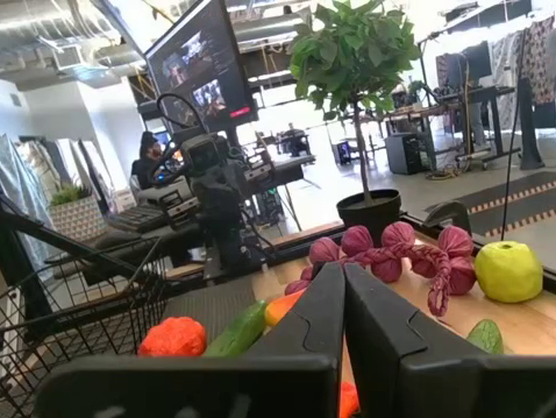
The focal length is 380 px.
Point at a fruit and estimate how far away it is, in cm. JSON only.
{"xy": [507, 266], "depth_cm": 43.8}
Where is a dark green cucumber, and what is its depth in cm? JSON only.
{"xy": [244, 331], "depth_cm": 48.2}
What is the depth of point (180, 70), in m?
1.26
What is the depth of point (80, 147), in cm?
522.2
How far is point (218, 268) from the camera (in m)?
0.75
